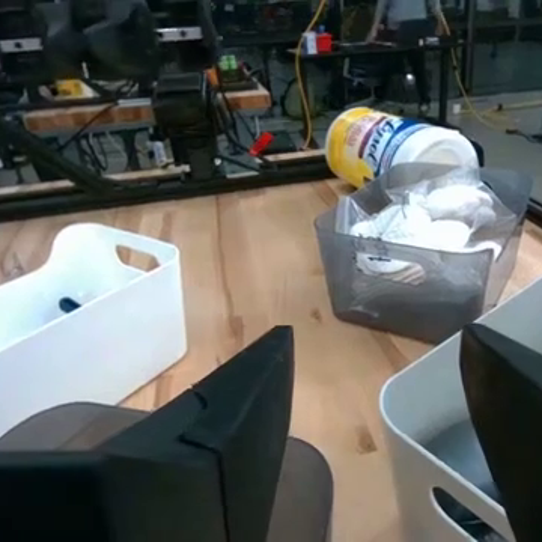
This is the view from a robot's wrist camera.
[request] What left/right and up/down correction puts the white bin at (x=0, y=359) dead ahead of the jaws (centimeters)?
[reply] 18.8 cm to the left, then 7.8 cm down
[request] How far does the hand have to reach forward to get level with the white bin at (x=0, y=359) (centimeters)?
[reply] 12.4 cm
